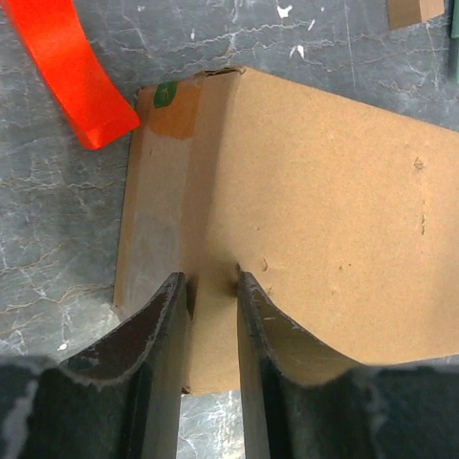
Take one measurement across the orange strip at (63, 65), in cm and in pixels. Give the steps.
Actual span ≈ 2.5 cm
Endpoints: (43, 78), (92, 49)
Span in pixels = √((92 − 43)² + (78 − 49)²) = 57 px
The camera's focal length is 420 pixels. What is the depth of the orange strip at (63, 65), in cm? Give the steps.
Distance = focal length × actual span / span in pixels = 420 × 2.5 / 57 = 18.4 cm
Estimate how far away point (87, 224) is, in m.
0.212
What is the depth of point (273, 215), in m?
0.149
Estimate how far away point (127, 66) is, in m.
0.205
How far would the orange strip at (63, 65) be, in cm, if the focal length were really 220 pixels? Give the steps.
Distance = focal length × actual span / span in pixels = 220 × 2.5 / 57 = 9.6 cm
